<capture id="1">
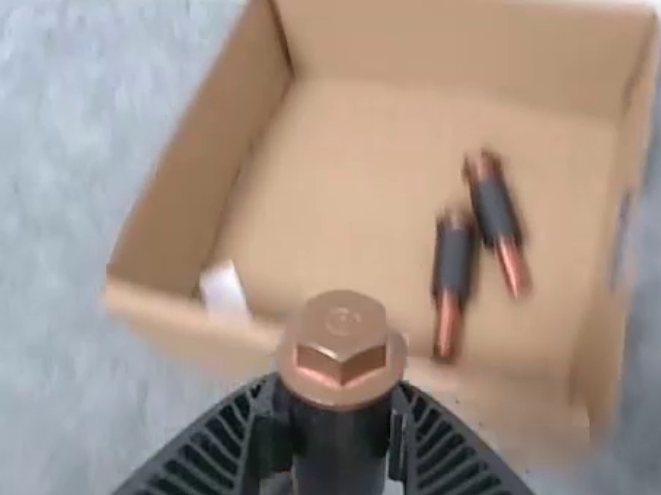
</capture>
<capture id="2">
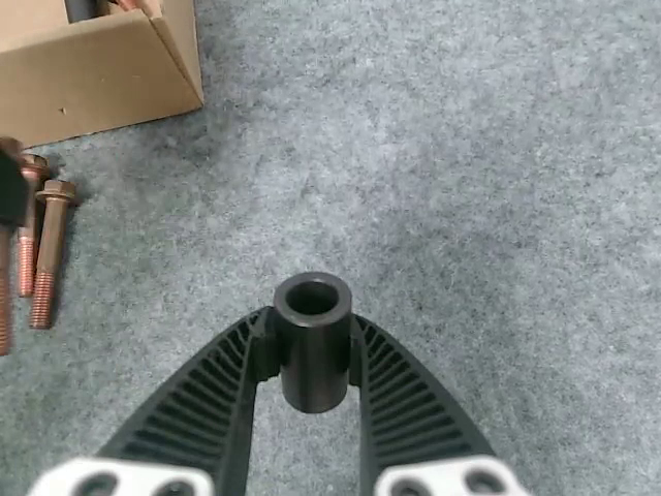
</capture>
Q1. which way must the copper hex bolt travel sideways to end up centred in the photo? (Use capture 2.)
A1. right

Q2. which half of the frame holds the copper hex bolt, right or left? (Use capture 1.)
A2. right

